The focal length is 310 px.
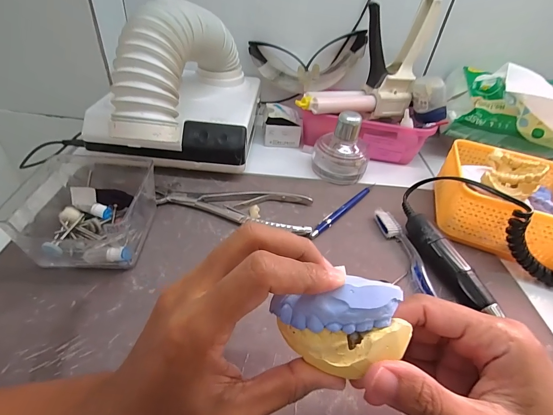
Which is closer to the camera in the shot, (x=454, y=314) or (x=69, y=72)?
(x=454, y=314)

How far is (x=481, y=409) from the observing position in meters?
0.135

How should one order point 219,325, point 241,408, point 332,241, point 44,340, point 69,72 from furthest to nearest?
point 69,72 → point 332,241 → point 44,340 → point 241,408 → point 219,325

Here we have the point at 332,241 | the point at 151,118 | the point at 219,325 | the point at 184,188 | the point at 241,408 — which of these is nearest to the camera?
the point at 219,325

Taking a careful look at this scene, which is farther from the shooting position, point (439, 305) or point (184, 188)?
point (184, 188)

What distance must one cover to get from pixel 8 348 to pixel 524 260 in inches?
17.48

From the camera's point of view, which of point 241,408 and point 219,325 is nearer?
point 219,325

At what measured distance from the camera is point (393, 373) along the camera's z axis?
0.139m

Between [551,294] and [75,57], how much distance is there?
83.0 centimetres

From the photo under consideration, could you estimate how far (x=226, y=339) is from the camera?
0.130m

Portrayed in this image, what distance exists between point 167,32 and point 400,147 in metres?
0.331

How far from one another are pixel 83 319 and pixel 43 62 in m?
0.546

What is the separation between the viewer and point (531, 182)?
31.5cm

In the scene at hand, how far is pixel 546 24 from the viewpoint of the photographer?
493mm

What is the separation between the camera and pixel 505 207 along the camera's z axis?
296 mm

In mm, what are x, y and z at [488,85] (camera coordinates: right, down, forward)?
(293, -169, 424)

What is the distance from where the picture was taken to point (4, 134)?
503mm

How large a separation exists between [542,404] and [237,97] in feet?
1.367

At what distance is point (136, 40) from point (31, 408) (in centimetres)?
26.9

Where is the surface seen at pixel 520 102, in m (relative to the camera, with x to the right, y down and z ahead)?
(0.332, -0.143, 0.417)

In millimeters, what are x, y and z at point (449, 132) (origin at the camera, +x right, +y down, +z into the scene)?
(255, -111, 451)

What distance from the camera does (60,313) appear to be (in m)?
0.238

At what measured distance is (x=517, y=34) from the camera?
20.70 inches
